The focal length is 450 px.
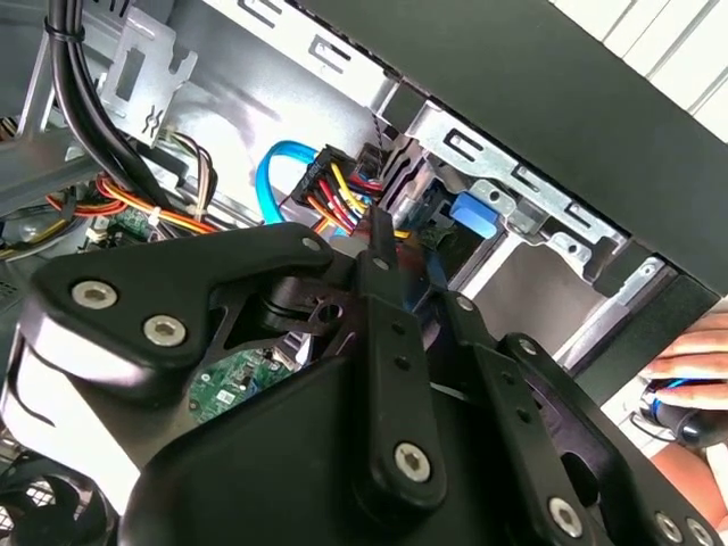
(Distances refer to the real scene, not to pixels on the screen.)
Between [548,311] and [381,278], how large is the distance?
13.1 cm

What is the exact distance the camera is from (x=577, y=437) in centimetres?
9.9

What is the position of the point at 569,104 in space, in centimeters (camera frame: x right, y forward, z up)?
(5.8, 12.6, 4.7)

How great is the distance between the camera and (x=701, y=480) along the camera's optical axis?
0.424 metres

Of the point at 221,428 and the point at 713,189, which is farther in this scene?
the point at 713,189

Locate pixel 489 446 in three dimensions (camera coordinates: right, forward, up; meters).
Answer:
(0.023, 0.080, -0.032)

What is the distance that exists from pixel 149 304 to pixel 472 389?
64 mm

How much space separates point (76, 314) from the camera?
0.064m

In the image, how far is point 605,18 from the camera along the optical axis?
262mm

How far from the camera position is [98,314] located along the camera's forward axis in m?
0.066

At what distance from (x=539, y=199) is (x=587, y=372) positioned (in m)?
0.070

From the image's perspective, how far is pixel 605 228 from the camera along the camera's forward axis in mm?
147

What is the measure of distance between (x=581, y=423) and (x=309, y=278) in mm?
69

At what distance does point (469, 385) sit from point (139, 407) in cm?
6.3

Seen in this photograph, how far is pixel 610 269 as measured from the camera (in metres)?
0.155

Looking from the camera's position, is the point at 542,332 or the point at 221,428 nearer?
the point at 221,428

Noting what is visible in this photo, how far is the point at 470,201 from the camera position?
0.506 feet

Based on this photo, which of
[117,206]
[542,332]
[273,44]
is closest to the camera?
[273,44]

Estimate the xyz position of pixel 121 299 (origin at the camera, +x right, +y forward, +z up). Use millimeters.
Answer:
(-38, 70, -5)

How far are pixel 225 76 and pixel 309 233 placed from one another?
219 millimetres

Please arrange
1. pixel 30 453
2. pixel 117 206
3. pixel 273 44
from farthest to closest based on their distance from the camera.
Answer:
pixel 30 453 > pixel 117 206 > pixel 273 44

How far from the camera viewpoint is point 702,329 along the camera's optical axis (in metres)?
0.340
